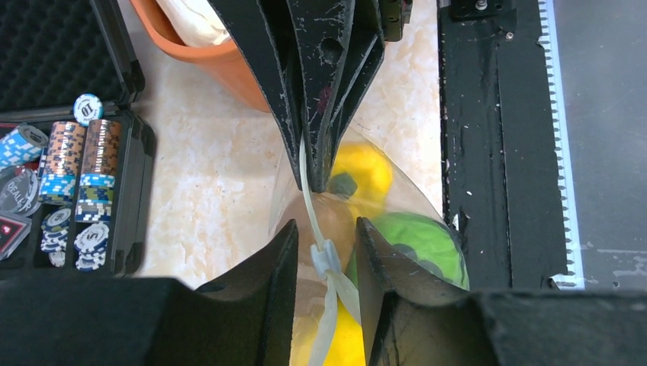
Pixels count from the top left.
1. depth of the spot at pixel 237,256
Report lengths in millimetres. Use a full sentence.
The distance between the lens and the spot at pixel 237,256 is 395 millimetres.
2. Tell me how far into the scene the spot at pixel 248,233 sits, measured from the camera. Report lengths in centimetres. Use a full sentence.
The estimated depth of the spot at pixel 248,233 from the camera is 39.9 centimetres.
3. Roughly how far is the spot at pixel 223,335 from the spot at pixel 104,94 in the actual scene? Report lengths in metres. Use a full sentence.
The segment joining the spot at pixel 223,335 and the spot at pixel 104,94 has a length of 0.472 metres.
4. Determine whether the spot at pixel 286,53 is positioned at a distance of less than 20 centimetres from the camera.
Yes
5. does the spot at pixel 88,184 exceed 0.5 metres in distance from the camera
No
